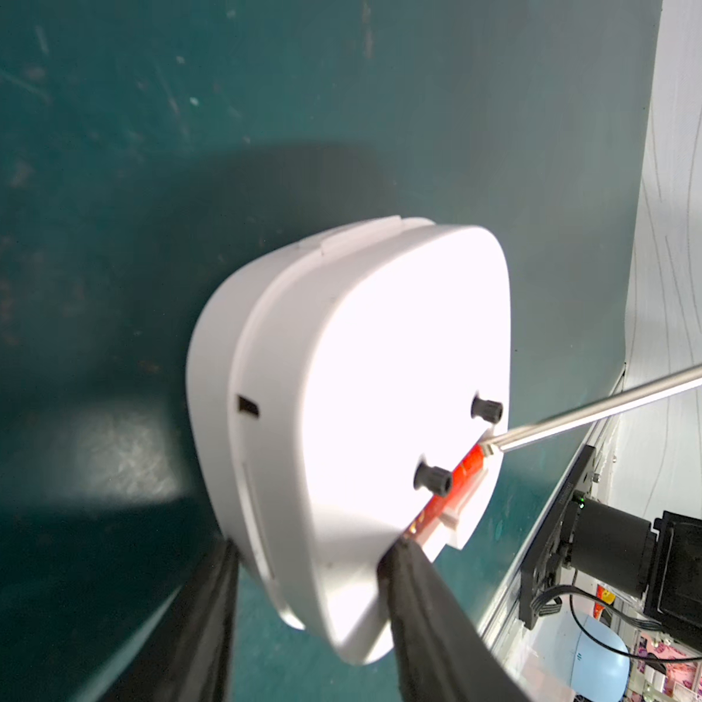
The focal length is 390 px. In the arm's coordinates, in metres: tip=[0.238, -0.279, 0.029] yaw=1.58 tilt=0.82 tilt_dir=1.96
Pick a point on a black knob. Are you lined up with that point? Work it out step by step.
Black knob: pixel (435, 478)
Spot straight below the gripper: (317, 564)
Offset right in the picture ~ 0.019 m
Offset up in the picture ~ 0.021 m
Picture right, in the arm's axes = (cos(yaw), sin(yaw)) = (cos(1.58), sin(1.58)) = (-0.009, 1.000)
Picture up, in the arm's axes = (-sin(yaw), cos(yaw)) = (-1.000, -0.009)
Move = offset right * picture right + offset up * picture up = 0.019 * (-0.009, 1.000) + 0.021 * (-1.000, -0.009) = (-0.021, 0.019) m
Target = tip + move = (0.238, -0.279) + (-0.021, 0.019) = (0.217, -0.260) m
Length of the move = sqrt((-0.021)**2 + 0.019**2) = 0.028 m
Lined up (within 0.02 m)? 0.028 >= 0.02, so no
